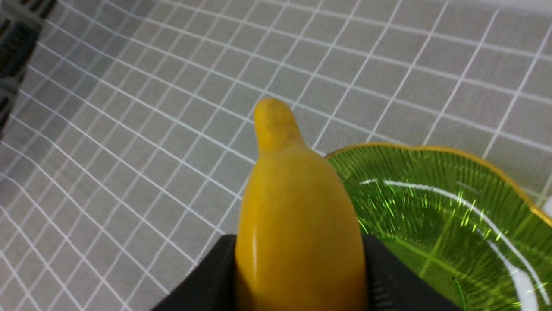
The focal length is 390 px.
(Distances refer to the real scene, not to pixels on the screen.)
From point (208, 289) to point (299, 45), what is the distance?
1.438ft

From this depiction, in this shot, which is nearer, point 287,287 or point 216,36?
point 287,287

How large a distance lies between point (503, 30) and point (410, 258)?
0.243m

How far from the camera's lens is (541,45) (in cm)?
36.5

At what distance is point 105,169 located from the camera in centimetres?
51.1

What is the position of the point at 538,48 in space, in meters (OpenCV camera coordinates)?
(0.246, -0.104, 0.366)

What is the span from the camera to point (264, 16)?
1.690 ft

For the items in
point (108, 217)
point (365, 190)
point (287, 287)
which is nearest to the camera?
point (287, 287)

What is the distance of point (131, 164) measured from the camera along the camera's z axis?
0.497 m

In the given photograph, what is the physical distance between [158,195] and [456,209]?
316 mm

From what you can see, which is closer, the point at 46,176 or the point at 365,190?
the point at 365,190

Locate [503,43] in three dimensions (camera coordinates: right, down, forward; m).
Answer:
(0.221, -0.112, 0.381)

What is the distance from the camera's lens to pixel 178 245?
41.9 centimetres

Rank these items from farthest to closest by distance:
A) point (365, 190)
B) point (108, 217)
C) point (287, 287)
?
point (108, 217) > point (365, 190) > point (287, 287)

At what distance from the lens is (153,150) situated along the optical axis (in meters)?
0.494

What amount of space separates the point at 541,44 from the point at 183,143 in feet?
1.279

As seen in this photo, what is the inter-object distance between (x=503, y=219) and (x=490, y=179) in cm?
3.2

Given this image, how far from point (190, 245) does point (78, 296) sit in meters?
0.152

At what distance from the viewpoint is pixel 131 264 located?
43.3 centimetres

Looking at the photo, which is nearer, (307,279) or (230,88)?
(307,279)

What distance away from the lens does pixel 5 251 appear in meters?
0.522

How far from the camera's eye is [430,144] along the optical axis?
37.1 centimetres

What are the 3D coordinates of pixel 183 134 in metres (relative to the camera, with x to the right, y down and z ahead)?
(-0.116, -0.030, 0.489)
